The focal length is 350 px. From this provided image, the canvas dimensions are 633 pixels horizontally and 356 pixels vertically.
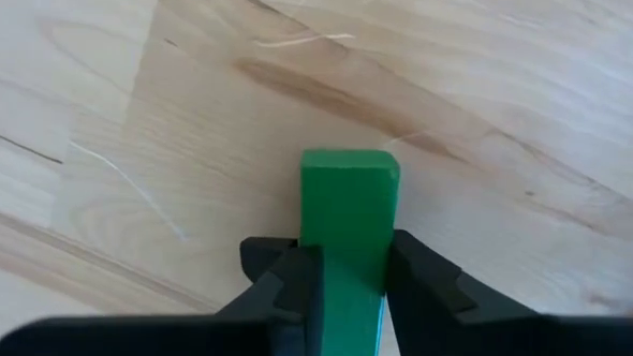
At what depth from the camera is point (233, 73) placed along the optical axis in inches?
3.52

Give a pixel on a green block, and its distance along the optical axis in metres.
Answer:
(349, 205), 0.087 metres

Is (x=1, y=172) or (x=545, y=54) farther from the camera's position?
(x=1, y=172)

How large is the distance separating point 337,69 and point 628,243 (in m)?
0.094

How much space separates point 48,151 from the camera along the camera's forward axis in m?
0.100

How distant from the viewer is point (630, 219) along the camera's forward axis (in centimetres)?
9.2

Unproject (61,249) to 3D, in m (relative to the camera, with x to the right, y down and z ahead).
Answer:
(-0.080, 0.022, 0.111)

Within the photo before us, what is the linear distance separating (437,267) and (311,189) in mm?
34

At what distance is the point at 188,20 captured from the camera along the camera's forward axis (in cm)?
8.6

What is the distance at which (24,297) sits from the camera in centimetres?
11.7

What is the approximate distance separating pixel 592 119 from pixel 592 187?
1.8cm

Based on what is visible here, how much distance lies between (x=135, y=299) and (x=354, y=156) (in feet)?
0.282

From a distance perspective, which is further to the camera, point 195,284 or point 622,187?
point 195,284

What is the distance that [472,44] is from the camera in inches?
3.24

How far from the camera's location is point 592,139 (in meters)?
0.086

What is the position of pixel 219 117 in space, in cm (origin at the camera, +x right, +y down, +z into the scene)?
(-2.6, -1.6, 9.3)

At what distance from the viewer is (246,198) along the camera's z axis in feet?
0.327
